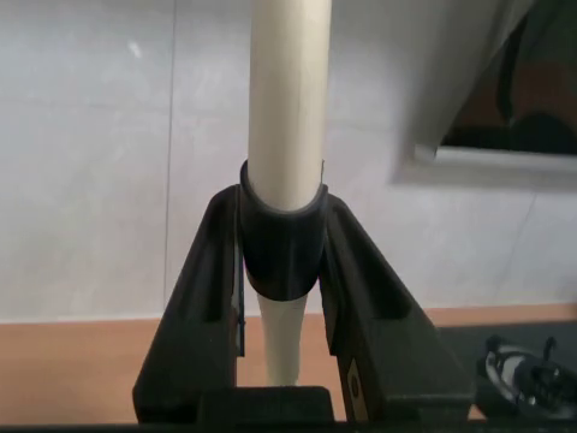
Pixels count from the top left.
Operator: How far would I have to move to get from pixel x=158, y=164 to pixel x=206, y=182 in a straight line? [metres] Roughly is fine.
Robot: A string stretched from pixel x=158, y=164 to pixel x=206, y=182 would measure 0.09 meters.
Operator: How far would I have to move to get from pixel x=141, y=21 to pixel x=123, y=265 in a straight line? [metres] Roughly is fine.
Robot: A string stretched from pixel x=141, y=21 to pixel x=123, y=265 would measure 0.41 meters.
Operator: How far would I have to move to get from pixel x=9, y=404 to pixel x=423, y=218 in a straight line? [metres] Roughly is fine.
Robot: A string stretched from pixel x=9, y=404 to pixel x=423, y=218 would measure 0.79 meters.
